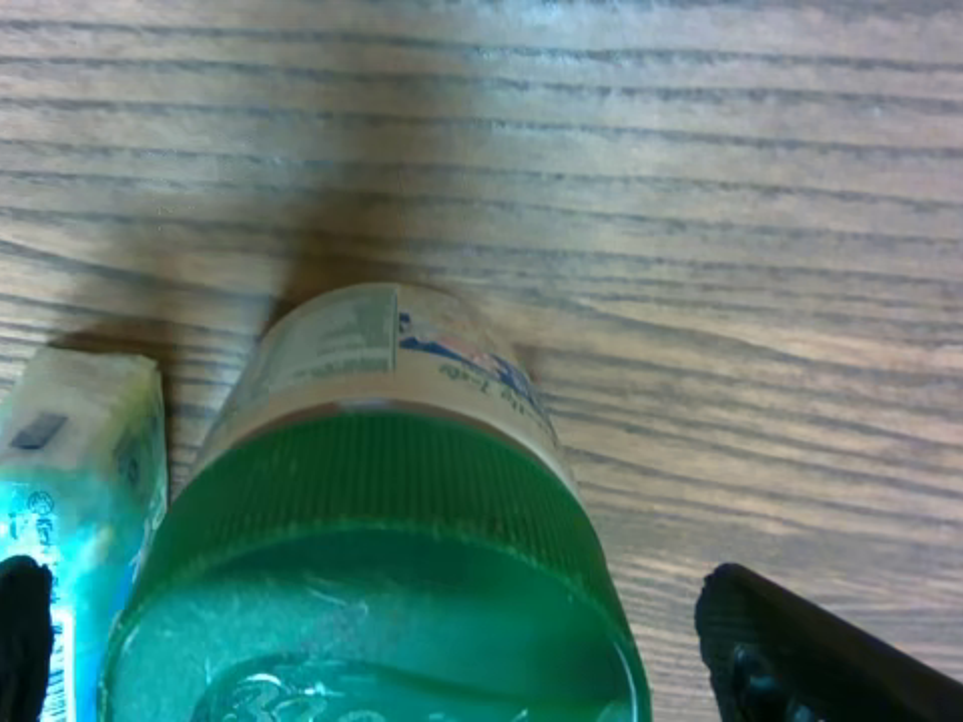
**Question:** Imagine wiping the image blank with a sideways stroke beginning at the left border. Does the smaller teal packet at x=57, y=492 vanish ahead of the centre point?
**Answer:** yes

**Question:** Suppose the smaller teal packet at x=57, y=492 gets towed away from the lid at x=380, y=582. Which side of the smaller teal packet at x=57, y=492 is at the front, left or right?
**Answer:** left

